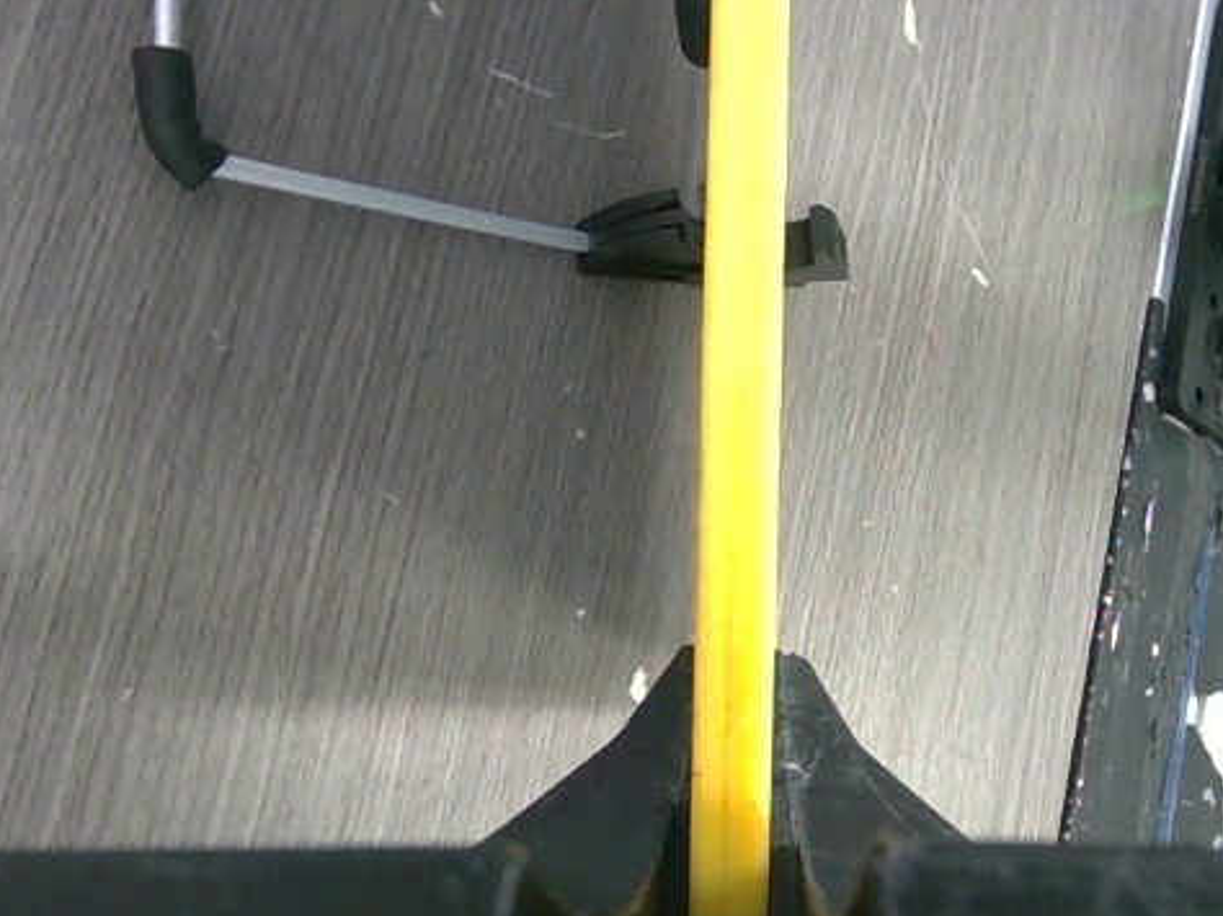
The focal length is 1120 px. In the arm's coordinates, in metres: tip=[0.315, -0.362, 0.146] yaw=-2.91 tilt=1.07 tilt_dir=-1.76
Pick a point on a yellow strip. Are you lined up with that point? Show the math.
Yellow strip: at (749, 34)
Spot straight below the gripper: (400, 641)
Gap right in the picture ≈ -0.038 m (as if seen from straight overhead; perspective puts the point's pixel right of the landing spot)
Gap up in the picture ≈ 0.054 m
Picture right, in the arm's axes = (cos(yaw), sin(yaw)) = (cos(-2.91), sin(-2.91)) = (-0.973, -0.230)
Picture up, in the arm's axes = (-sin(yaw), cos(yaw)) = (0.230, -0.973)
Move = gap right * picture right + gap up * picture up = -0.038 * (-0.973, -0.230) + 0.054 * (0.230, -0.973) = (0.049, -0.044) m
Target = tip + move = (0.315, -0.362) + (0.049, -0.044) = (0.364, -0.406) m
Length of the move = sqrt(0.049^2 + (-0.044)^2) = 0.066 m
Lined up (within 0.02 m)? 0.066 >= 0.02, so no
